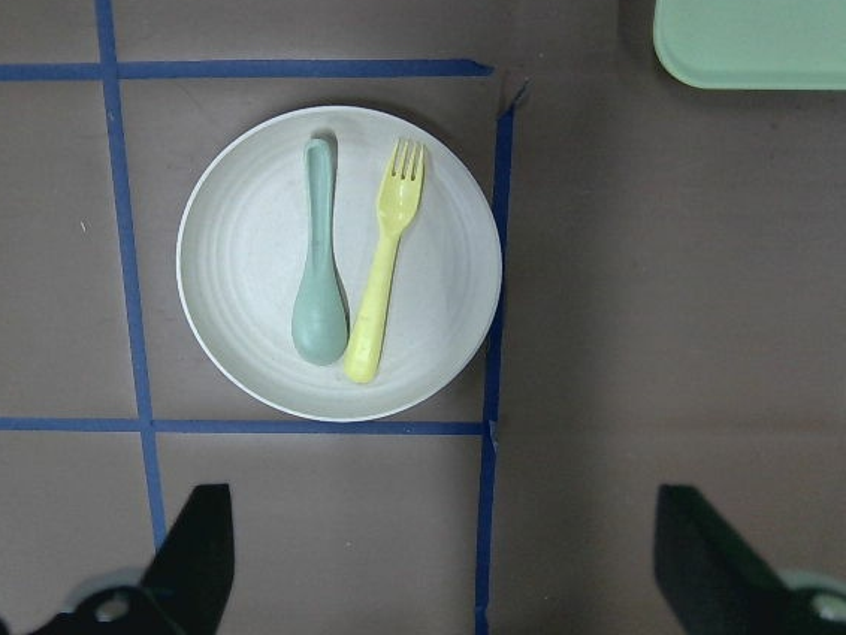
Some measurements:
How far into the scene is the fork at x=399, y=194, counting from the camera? 42.5 cm.
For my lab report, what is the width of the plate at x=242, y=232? About 20.0 cm.
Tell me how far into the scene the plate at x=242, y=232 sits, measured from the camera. About 44.7 cm.
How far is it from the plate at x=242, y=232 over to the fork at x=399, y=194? Around 10.4 cm, point to point.
